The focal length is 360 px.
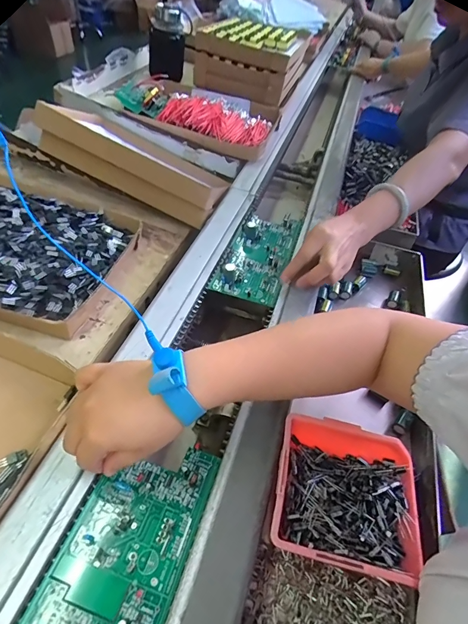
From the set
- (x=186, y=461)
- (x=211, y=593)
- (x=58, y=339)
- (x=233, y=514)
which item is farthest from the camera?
(x=58, y=339)

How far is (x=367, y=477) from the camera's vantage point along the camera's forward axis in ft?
1.176

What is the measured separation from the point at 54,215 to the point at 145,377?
1.180 ft

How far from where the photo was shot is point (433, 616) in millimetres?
242

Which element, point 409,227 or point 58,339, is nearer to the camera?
point 58,339

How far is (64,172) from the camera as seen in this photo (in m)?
0.647

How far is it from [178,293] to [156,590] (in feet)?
1.004

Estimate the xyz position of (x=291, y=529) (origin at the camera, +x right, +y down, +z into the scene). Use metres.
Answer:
(0.051, 0.191, 0.316)

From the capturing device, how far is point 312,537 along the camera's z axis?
1.031 ft

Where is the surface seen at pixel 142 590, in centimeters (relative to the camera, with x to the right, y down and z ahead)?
(-6.9, 21.0, 27.0)

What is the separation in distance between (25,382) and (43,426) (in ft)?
0.187

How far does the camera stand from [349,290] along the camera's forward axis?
1.904 feet

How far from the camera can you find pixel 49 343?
418 mm

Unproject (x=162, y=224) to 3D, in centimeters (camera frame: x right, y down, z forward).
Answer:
(-12.3, -15.0, 61.7)

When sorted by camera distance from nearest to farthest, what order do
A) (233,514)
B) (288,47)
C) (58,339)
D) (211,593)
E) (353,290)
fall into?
(211,593)
(233,514)
(58,339)
(353,290)
(288,47)

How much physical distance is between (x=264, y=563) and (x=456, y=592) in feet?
0.522

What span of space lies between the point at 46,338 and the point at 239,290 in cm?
25.0

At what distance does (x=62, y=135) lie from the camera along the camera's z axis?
58.5 cm

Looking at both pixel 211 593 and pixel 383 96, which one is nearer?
pixel 211 593

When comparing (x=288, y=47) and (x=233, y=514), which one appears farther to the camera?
(x=288, y=47)

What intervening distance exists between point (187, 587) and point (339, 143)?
0.940m

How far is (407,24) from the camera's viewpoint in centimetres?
173.4

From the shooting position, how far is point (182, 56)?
993 millimetres
